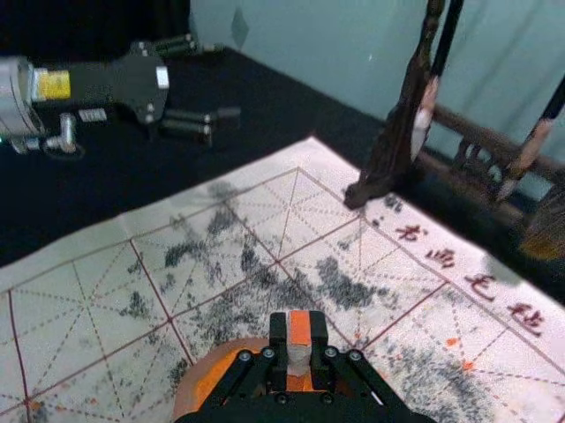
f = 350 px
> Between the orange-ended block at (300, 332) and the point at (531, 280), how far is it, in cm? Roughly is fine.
They're about 23 cm apart.
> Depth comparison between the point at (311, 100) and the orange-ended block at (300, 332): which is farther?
The point at (311, 100), it's more distant.
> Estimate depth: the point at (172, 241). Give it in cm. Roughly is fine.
It's 32 cm away.
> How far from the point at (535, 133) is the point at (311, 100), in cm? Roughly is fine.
Estimated: 35 cm.
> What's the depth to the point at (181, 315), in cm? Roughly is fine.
I'd say 26 cm.
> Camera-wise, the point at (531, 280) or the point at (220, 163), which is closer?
It looks like the point at (531, 280) is nearer.
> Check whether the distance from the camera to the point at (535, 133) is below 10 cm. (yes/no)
No.
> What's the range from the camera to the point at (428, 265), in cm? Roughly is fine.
Somewhere near 29 cm.
